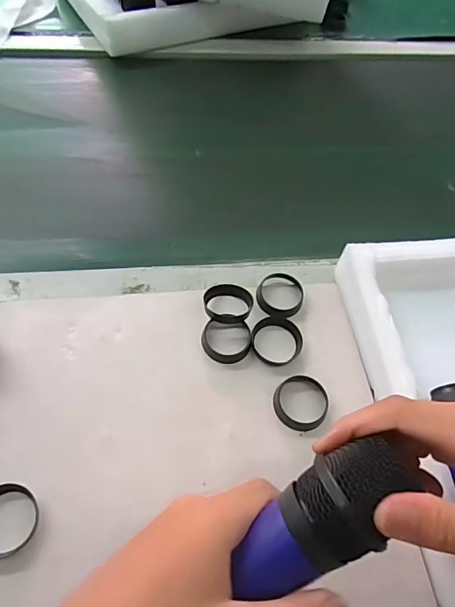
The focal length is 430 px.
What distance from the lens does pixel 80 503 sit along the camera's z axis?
295 mm

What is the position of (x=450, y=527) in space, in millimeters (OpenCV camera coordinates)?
(94, 94, 180)

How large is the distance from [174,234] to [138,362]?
0.335 metres

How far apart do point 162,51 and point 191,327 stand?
48.9cm

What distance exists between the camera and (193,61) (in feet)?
2.107

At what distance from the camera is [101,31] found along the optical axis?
60.1 centimetres

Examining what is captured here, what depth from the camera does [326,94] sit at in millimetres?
618

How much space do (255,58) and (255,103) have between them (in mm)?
67

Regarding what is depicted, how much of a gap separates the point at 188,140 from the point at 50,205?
22.4 cm

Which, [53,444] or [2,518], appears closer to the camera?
[2,518]

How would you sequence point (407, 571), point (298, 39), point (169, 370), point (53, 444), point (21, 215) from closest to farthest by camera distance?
point (407, 571) < point (53, 444) < point (169, 370) < point (21, 215) < point (298, 39)

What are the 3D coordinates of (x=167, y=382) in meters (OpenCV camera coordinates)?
(-0.049, 0.064, 0.345)

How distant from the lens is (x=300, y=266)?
16.67 inches

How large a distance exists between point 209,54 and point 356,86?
0.744 ft

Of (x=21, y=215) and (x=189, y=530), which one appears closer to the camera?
(x=189, y=530)

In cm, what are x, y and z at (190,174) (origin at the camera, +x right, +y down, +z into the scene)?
(-5.6, -19.5, 64.4)

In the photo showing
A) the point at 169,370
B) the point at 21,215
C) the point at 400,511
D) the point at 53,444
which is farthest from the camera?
the point at 21,215

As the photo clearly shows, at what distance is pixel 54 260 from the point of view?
0.423m

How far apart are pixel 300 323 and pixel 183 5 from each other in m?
0.509

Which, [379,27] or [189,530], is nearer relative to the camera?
[189,530]

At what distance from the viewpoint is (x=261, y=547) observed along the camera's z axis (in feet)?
0.687

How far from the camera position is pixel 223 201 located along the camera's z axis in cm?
66.1

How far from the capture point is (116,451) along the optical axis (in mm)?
311
